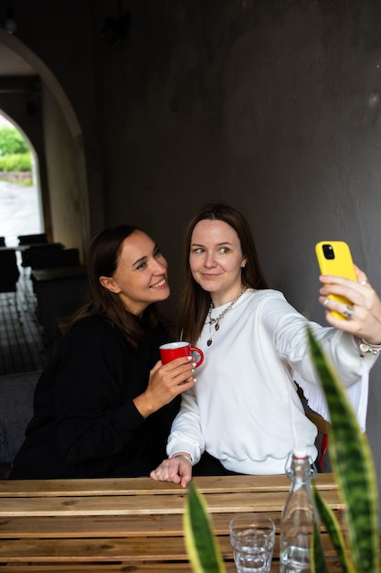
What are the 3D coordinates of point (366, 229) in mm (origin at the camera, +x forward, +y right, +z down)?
(2270, 669, -217)

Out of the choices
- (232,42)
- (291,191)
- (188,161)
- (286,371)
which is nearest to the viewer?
(286,371)

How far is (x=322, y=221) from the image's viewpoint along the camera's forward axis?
2605 millimetres

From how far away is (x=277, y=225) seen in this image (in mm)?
3090

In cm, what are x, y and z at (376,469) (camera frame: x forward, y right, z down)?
(237, 74, 72)

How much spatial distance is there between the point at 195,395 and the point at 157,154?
12.2 feet

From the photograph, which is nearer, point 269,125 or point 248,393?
point 248,393

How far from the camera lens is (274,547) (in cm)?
127

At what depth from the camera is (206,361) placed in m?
2.00

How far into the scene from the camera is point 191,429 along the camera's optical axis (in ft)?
6.39

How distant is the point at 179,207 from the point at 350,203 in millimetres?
2688

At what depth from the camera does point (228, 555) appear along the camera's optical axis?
4.10 ft

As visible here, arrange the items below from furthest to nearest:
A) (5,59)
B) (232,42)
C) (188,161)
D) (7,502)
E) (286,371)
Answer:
(5,59), (188,161), (232,42), (286,371), (7,502)

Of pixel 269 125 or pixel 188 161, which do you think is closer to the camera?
pixel 269 125

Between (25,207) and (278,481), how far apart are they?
19365mm

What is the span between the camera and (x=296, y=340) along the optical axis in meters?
1.56

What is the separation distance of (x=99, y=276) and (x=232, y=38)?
6.77ft

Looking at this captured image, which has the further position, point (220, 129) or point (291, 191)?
point (220, 129)

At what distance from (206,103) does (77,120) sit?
3.93 m

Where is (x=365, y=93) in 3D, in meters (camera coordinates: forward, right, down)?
(2.21, 0.65, -0.71)

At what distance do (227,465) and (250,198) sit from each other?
1.84 m

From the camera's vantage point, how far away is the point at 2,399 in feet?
7.56

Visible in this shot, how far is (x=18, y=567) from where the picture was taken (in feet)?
4.12
